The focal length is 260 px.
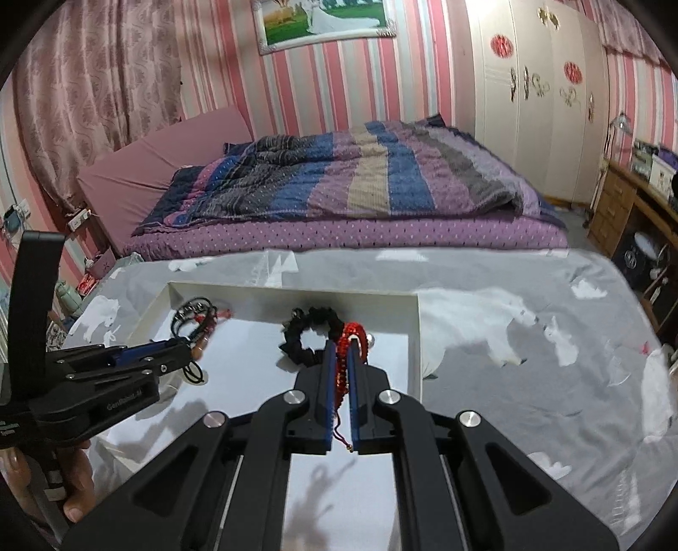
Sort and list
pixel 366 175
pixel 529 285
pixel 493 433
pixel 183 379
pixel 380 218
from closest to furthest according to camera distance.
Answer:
pixel 493 433 → pixel 183 379 → pixel 529 285 → pixel 380 218 → pixel 366 175

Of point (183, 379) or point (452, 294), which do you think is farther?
point (452, 294)

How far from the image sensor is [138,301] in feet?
1.12

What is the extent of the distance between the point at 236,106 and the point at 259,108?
0.917ft

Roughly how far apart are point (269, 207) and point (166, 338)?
857 mm

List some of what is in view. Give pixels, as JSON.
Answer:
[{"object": "red cord bracelet", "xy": [345, 338]}]

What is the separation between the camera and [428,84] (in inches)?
76.20

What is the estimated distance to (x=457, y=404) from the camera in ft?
0.64

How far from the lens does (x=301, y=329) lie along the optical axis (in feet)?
0.86

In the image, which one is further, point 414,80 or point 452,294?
point 414,80

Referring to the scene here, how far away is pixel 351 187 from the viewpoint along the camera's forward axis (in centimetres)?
104.0

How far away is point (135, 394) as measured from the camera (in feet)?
0.32

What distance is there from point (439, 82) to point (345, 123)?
1.09 metres

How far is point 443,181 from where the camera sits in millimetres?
1005

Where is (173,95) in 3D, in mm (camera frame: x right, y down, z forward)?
(-1313, -1448, 1370)

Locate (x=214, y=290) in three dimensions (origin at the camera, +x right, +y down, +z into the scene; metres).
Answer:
(-0.156, 0.015, 0.299)

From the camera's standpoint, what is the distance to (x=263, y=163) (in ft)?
4.96

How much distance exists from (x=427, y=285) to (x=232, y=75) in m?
3.06
